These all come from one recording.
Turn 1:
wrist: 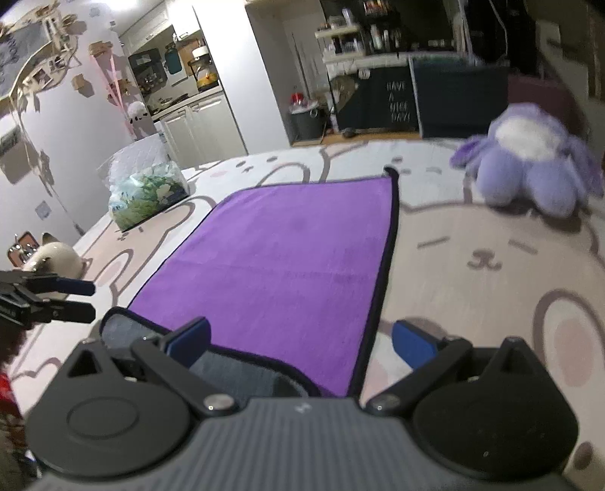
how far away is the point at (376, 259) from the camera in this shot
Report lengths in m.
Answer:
approximately 0.26 m
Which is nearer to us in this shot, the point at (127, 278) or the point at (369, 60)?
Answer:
the point at (127, 278)
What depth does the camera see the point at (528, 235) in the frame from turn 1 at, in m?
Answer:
approximately 0.23 m
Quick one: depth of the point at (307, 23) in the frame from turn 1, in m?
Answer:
approximately 1.71 m
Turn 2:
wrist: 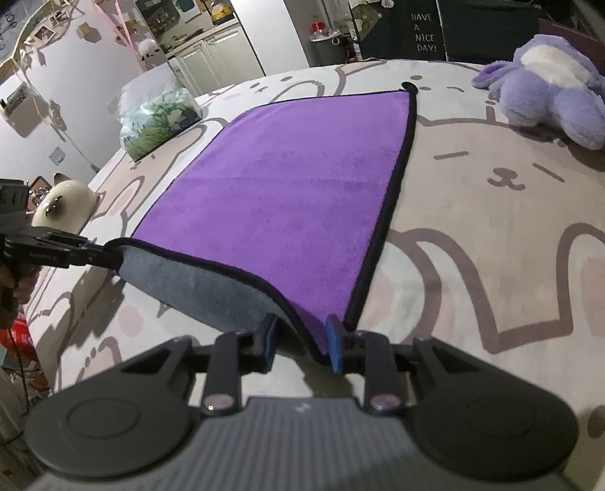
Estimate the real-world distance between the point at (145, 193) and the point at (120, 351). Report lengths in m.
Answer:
approximately 0.26 m
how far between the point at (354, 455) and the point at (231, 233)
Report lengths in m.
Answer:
approximately 0.23 m
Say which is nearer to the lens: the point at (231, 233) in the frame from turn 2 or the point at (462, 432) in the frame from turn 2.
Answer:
the point at (462, 432) in the frame from turn 2
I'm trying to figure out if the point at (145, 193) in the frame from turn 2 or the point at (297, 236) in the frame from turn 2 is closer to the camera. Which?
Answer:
the point at (297, 236) in the frame from turn 2
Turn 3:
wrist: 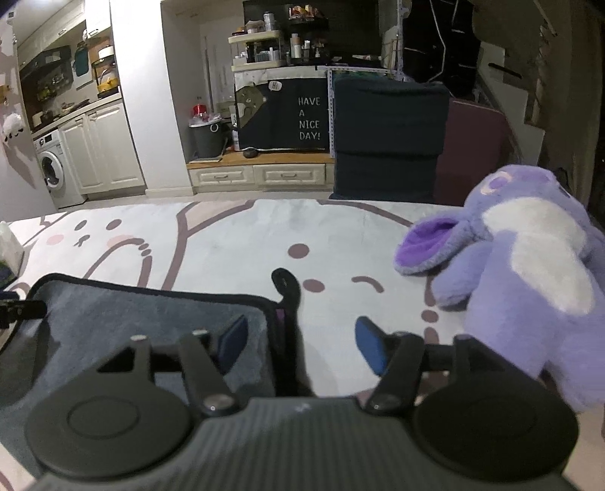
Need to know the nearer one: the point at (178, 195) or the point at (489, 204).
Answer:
the point at (489, 204)
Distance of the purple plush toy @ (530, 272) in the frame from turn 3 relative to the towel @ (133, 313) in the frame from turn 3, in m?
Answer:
approximately 0.29 m
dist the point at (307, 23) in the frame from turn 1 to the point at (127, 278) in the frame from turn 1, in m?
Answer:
approximately 2.38 m
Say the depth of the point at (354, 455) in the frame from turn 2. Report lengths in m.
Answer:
approximately 0.04 m
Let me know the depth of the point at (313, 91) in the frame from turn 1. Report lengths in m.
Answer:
approximately 2.15 m
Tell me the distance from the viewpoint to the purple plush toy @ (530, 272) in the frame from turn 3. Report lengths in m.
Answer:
approximately 0.13 m
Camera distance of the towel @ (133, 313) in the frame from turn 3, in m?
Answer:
approximately 0.19 m
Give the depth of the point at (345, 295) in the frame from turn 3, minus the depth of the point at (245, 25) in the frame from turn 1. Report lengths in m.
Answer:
-1.27 m
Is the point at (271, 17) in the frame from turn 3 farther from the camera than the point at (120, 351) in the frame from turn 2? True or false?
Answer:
true
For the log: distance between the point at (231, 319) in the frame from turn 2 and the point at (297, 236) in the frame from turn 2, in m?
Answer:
approximately 0.08 m
